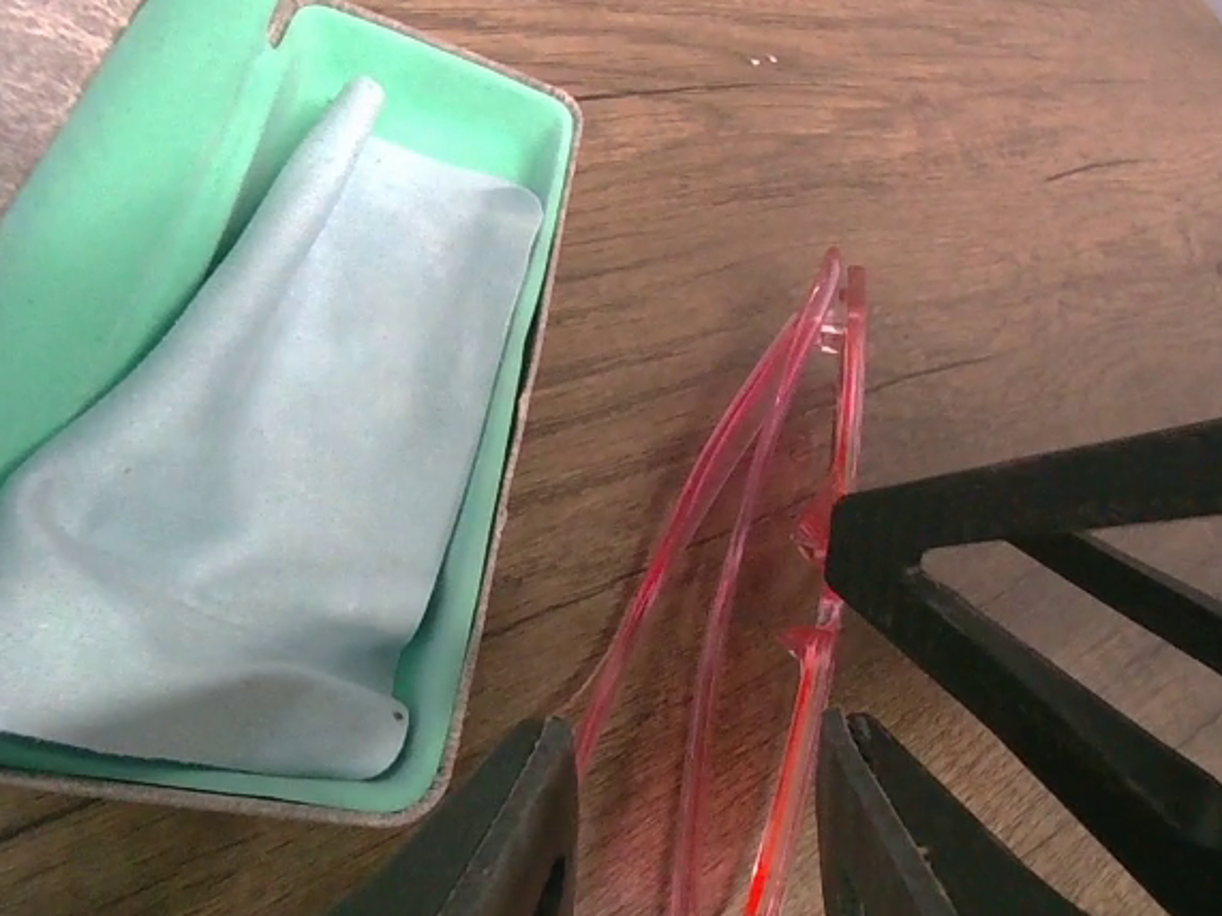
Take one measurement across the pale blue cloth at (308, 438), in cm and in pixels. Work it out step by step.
Real span ≈ 5.6 cm
Edge pixels: (116, 388), (465, 480)
Apparent span = √((465 − 116)² + (480 − 388)²) = 361 px
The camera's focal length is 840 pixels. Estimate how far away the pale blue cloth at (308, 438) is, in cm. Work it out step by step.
Distance = focal length × real span / apparent span = 840 × 5.6 / 361 = 13.0 cm
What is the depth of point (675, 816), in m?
0.156
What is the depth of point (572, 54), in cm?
23.1
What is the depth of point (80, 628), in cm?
10.7
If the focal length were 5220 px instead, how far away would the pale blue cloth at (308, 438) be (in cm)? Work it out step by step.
Distance = focal length × real span / apparent span = 5220 × 5.6 / 361 = 81.0 cm
